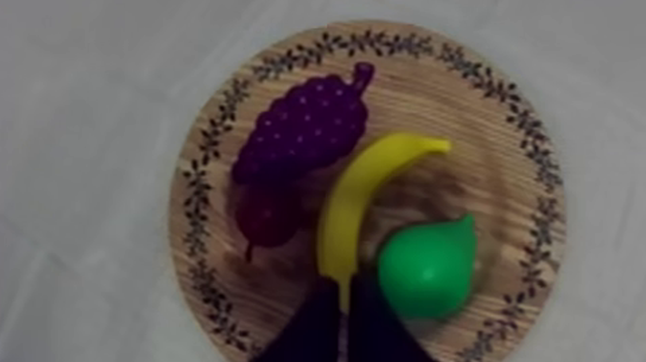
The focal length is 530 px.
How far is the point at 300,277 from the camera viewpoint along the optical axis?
1.270 feet

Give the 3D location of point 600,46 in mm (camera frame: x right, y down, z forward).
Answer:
(244, -122, 406)

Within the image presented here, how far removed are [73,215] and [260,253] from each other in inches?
6.86

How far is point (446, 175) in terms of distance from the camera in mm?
391

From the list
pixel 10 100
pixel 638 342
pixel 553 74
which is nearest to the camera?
pixel 638 342

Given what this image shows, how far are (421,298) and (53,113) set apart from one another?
364 mm

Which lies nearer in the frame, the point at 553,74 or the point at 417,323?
the point at 417,323

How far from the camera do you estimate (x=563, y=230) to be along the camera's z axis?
36.4cm

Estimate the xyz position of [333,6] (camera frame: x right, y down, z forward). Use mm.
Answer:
(7, -151, 434)

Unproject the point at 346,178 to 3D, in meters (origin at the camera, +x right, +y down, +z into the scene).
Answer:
(0.016, -0.002, 0.364)

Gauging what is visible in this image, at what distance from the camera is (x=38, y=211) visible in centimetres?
42.3

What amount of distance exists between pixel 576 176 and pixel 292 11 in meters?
0.275

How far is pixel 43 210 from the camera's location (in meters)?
0.422

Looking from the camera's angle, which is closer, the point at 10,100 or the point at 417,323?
the point at 417,323

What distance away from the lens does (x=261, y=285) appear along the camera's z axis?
385 mm

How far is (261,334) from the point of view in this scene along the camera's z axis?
1.224 feet

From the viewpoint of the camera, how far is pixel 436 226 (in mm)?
347

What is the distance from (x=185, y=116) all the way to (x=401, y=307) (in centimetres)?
23.4

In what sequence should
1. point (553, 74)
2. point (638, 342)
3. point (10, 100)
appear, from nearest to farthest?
point (638, 342), point (553, 74), point (10, 100)

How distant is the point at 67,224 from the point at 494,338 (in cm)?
36.2

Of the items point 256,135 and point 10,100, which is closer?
point 256,135

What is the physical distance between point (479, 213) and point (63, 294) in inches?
13.80

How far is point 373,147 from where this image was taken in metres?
0.370
